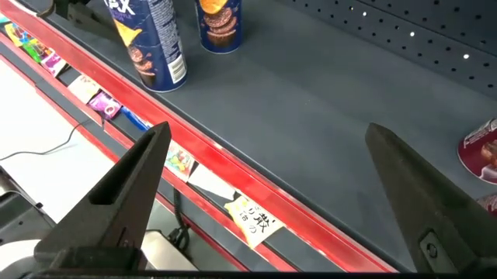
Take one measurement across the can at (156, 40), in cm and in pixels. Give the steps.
Real size ≈ 5.7 cm
Edges: (126, 47), (179, 36)
Size in the image = √((179 - 126)² + (47 - 36)²) = 54 px
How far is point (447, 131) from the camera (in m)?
0.320
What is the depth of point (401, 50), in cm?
39.1
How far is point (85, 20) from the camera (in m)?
0.380
